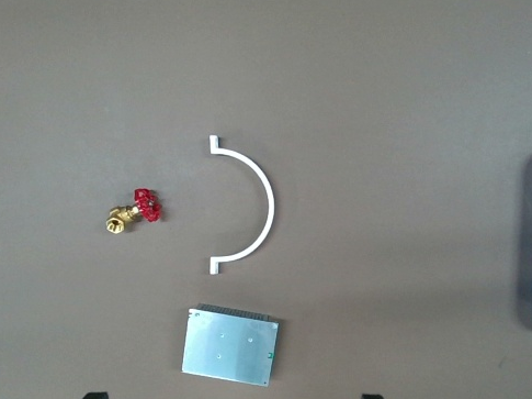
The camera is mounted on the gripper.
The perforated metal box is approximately 0.130 m in width.
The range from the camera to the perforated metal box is 0.620 m.
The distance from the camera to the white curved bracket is 0.604 m.
